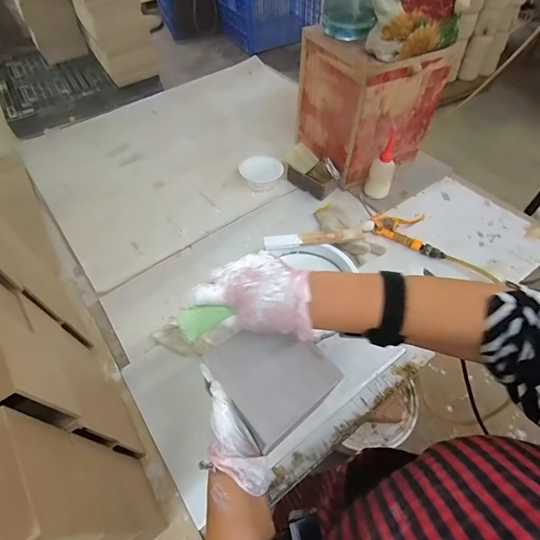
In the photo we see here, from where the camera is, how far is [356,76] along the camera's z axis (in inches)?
27.75

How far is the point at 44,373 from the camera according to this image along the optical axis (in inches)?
14.32

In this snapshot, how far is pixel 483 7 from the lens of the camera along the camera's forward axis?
2019 millimetres

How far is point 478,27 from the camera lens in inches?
80.29

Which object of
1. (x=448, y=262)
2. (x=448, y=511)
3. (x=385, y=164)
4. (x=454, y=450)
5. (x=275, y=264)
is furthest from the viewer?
(x=385, y=164)

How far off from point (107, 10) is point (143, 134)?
174.4 centimetres

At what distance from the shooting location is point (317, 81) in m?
0.833

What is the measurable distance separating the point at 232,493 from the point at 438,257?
2.132 feet

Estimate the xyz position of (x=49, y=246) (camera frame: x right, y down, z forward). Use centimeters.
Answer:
(-53.1, -5.5, 82.3)

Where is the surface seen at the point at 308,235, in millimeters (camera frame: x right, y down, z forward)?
(79, -70, 699)

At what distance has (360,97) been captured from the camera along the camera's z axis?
2.393ft

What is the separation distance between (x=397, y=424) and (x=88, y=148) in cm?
119.6

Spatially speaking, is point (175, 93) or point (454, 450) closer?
point (454, 450)

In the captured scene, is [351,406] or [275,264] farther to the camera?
[351,406]

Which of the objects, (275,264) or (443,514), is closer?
(443,514)

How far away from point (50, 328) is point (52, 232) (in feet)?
1.475

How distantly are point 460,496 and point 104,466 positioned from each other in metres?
0.392

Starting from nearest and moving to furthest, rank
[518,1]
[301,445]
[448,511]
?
[448,511] → [301,445] → [518,1]

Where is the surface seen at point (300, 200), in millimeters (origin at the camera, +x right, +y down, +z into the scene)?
(81, -185, 913)

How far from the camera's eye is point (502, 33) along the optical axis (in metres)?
2.045

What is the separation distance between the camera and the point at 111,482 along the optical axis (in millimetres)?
423

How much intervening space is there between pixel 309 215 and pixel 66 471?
2.296 ft

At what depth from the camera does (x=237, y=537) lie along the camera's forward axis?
1.014ft
